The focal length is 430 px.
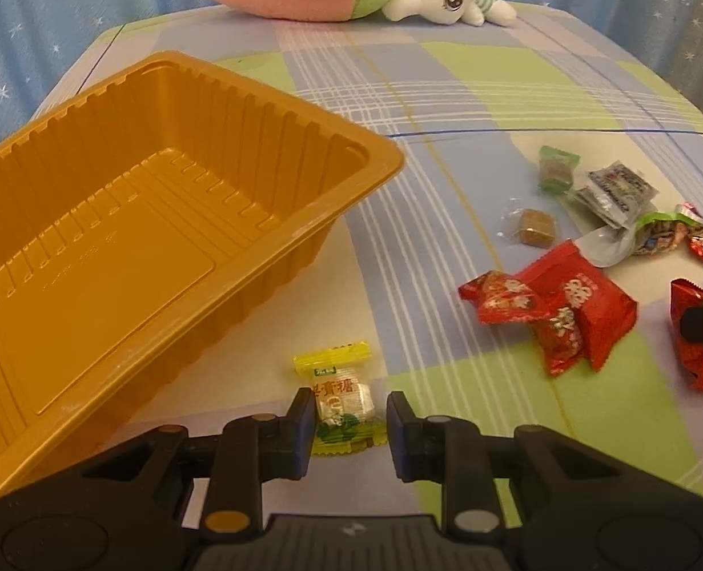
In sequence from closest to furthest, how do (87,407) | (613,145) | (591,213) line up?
(87,407), (591,213), (613,145)

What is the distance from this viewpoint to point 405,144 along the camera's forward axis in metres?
0.290

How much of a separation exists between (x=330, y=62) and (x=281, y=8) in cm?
13.6

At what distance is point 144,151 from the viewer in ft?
0.883

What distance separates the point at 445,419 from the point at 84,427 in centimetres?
12.8

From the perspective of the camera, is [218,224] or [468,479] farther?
[218,224]

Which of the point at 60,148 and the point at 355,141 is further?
the point at 60,148

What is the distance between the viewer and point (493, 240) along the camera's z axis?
0.238m

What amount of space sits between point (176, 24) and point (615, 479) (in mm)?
636

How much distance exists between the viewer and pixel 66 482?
2.36 inches

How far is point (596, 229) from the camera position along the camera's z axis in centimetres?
24.9

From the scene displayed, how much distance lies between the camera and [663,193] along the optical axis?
0.280 m

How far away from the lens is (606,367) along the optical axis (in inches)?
7.43

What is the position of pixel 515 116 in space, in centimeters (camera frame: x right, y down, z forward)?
(13.9, -14.5, 32.4)

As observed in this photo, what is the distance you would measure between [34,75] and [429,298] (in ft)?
2.636

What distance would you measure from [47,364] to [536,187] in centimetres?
31.7

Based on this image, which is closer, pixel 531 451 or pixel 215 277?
pixel 531 451

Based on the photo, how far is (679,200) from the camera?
0.276m

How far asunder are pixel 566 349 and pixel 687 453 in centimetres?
9.6

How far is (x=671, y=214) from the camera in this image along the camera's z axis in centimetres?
22.1

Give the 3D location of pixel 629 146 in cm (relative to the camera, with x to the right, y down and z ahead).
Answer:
(25.3, -12.9, 31.6)

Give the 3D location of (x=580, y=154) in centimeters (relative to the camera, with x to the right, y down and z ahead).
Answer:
(18.5, -10.7, 29.9)

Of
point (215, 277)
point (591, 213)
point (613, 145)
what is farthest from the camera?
point (613, 145)
